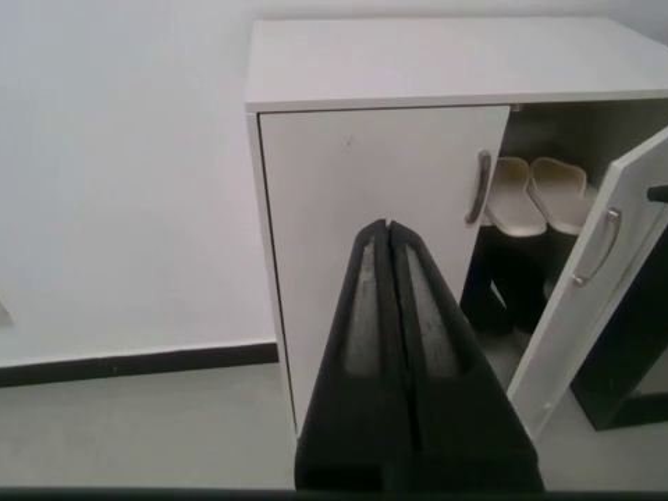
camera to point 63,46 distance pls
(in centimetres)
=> approximately 59.8 centimetres
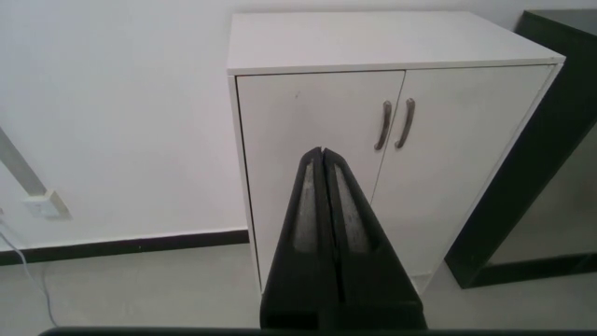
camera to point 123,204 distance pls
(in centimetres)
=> approximately 88.3 centimetres
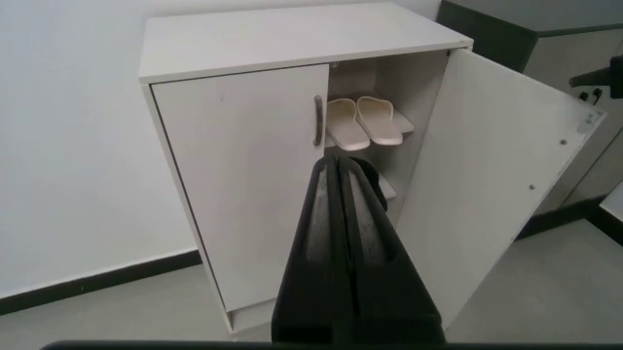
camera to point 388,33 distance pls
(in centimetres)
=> approximately 51.1 centimetres
